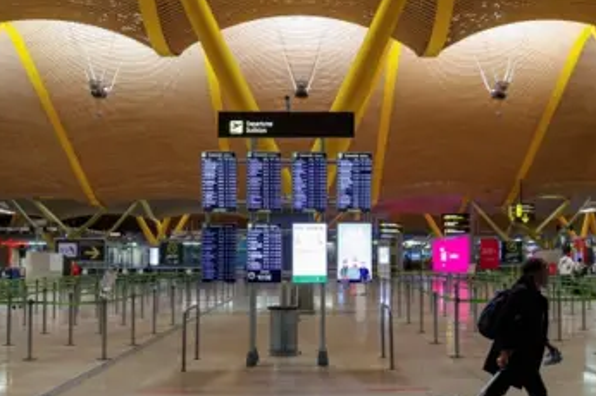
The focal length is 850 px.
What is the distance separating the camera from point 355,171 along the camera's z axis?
1352cm

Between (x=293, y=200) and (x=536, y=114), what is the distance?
35.7 metres

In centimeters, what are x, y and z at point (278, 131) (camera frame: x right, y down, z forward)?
(-30, -102, 1315)

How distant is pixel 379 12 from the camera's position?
73.7ft

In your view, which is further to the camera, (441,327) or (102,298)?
(441,327)

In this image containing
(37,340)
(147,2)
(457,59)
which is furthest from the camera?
(457,59)

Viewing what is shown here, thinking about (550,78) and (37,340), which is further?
(550,78)

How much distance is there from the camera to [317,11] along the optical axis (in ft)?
96.8

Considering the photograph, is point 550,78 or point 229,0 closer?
point 229,0

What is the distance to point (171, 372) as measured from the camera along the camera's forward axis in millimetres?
12204

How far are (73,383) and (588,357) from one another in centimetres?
797

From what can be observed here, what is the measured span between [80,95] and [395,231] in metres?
37.9

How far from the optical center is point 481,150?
166 feet

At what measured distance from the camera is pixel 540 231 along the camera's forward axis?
250 feet

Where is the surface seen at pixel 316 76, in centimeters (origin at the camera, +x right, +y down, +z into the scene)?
(89, -592, 4142)

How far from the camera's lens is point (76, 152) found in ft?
170

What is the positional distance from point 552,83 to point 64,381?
36982mm

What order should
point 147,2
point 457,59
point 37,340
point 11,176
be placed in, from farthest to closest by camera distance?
point 11,176
point 457,59
point 147,2
point 37,340

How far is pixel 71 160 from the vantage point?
5219cm

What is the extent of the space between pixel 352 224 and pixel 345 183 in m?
0.92

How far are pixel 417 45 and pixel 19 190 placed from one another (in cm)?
3584

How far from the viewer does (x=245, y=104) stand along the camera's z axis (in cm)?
2467

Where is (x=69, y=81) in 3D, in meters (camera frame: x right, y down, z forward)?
(-11.66, -5.97, 44.21)
